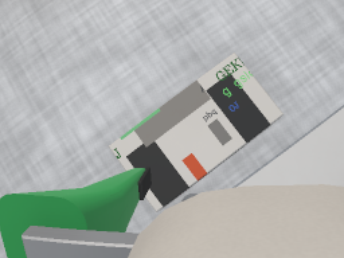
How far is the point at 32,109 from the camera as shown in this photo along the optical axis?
1.201 feet

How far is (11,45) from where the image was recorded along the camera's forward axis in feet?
1.237

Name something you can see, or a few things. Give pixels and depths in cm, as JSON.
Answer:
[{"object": "box", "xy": [198, 130], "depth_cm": 30.8}]

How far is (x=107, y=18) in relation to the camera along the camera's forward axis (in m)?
0.370

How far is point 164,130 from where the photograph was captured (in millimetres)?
310

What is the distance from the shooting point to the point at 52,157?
14.11 inches

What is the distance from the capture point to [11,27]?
0.379 m

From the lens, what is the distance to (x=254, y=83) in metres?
0.308
